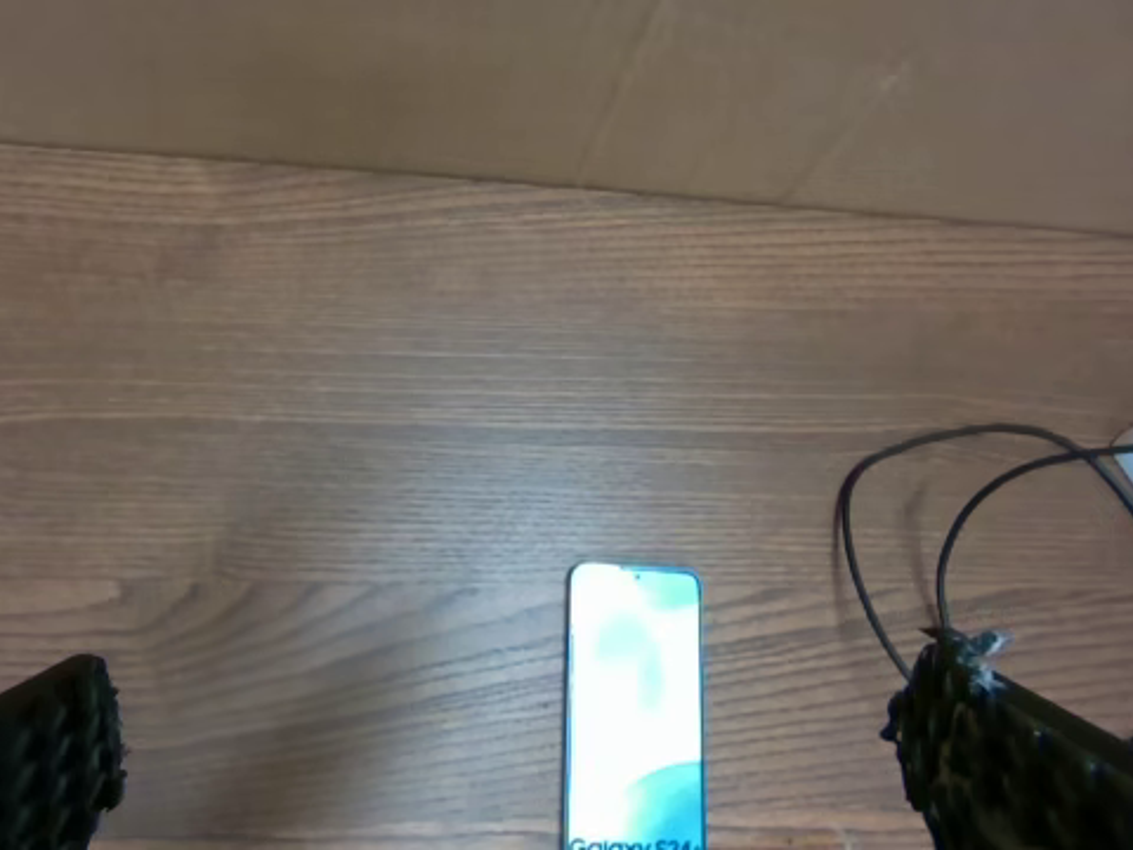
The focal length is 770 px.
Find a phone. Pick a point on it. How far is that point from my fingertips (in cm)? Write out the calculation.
Where the fingertips would meet: pixel (480, 698), depth ≈ 9.5 cm
Phone: pixel (636, 777), depth ≈ 40.3 cm
Ahead = object depth − fingertip depth = 40.3 − 9.5 = 30.8 cm
Right of the fingertips ≈ 7.9 cm
Down from the fingertips ≈ 15.1 cm
Total distance = √(ahead² + right² + down²) = √(30.8² + 7.9² + 15.1²) = 35.2 cm
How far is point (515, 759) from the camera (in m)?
0.404
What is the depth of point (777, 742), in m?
0.426
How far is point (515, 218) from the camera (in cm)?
48.9
